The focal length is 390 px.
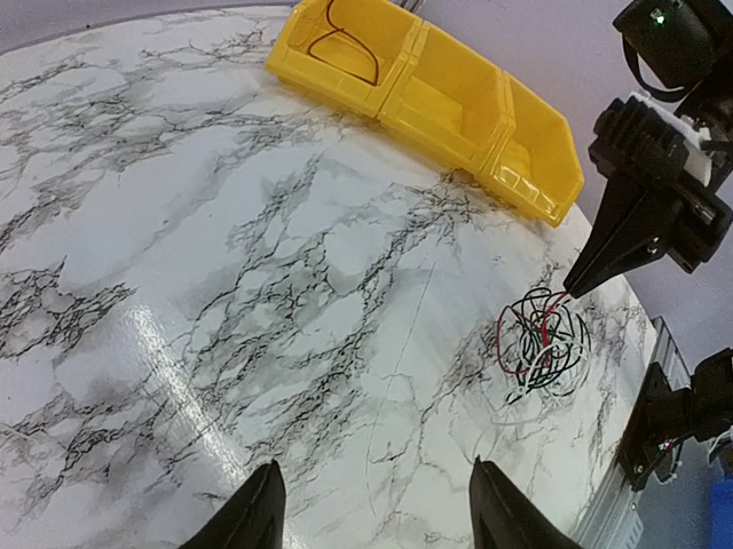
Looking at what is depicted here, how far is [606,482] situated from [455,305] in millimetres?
265

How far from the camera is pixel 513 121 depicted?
36.4cm

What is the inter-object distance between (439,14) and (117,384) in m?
0.731

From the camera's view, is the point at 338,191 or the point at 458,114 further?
the point at 458,114

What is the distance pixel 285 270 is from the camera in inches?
10.69

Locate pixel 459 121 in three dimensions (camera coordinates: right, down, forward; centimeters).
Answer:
(11.1, -20.7, 46.3)

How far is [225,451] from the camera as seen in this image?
0.666 ft

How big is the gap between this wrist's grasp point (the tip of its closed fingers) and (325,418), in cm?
15.4

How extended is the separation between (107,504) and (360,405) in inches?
6.92

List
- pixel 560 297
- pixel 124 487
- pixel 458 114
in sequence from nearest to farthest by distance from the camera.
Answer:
1. pixel 124 487
2. pixel 560 297
3. pixel 458 114

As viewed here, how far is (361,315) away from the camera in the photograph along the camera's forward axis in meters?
0.283

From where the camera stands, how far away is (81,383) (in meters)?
0.179

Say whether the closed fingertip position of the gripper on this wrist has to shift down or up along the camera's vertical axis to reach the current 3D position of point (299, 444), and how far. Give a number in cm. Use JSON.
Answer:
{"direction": "down", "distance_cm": 4.8}

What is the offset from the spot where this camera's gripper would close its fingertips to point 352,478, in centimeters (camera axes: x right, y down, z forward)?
(-1.5, 7.4, 13.5)

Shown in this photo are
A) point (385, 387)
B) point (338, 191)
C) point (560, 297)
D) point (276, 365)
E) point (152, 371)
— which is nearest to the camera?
point (152, 371)

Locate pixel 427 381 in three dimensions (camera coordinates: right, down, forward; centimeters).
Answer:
(4.1, 7.5, 28.4)

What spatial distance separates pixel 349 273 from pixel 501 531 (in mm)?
239

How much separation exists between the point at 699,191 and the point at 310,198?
277 millimetres

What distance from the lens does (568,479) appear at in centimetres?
30.3

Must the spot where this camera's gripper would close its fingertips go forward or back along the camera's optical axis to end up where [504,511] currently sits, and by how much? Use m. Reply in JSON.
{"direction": "back", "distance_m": 0.027}

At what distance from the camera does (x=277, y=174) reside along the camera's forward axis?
304 millimetres

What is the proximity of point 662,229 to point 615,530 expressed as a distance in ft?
1.127

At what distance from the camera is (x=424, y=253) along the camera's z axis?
0.336 meters

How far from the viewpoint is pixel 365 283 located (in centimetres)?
29.7

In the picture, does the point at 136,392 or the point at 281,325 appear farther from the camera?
the point at 281,325

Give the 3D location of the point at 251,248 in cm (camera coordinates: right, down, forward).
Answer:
(-8.7, -2.4, 26.7)

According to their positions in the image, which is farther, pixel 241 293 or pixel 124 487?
pixel 241 293
